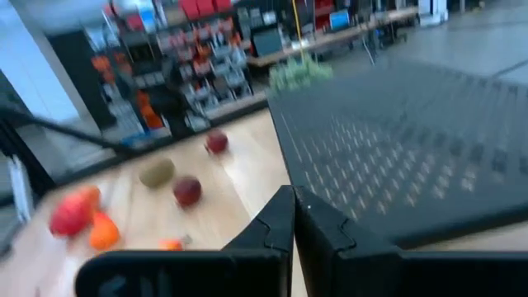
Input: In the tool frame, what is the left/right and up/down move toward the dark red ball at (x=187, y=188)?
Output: Move 14.0 cm left and 16.0 cm down.
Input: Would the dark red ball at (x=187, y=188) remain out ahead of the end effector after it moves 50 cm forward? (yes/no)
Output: No
